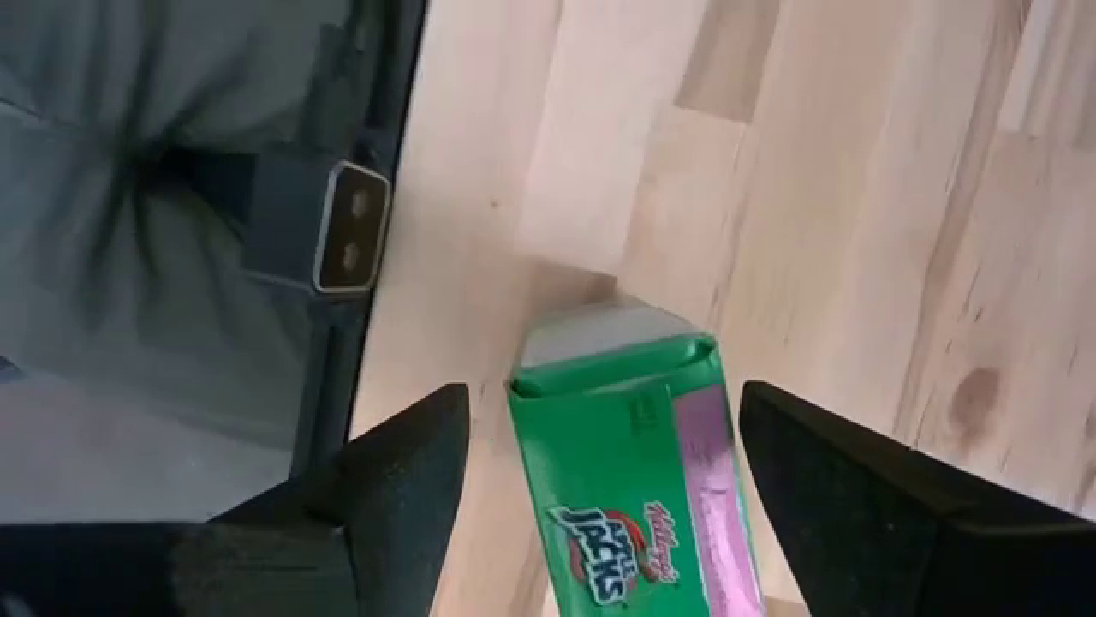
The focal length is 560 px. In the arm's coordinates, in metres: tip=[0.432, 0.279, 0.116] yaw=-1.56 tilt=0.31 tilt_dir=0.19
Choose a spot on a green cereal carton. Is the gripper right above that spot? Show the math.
Green cereal carton: pixel (619, 393)
Where the gripper would land: (612, 404)
Offset right in the picture ≈ 0.001 m
Offset up in the picture ≈ 0.003 m
Picture right, in the arm's axes = (cos(yaw), sin(yaw)) = (cos(-1.56), sin(-1.56)) = (0.011, -1.000)
Picture up, in the arm's axes = (-sin(yaw), cos(yaw)) = (1.000, 0.011)
Move = offset right × picture right + offset up × picture up = 0.001 × (0.011, -1.000) + 0.003 × (1.000, 0.011) = (0.003, -0.001) m
Goal = tip + move = (0.432, 0.279) + (0.003, -0.001) = (0.435, 0.278) m
Distance to move = √(0.003² + (-0.001)²) = 0.003 m
Lined up (within 0.02 m)? 0.003 < 0.02, so yes
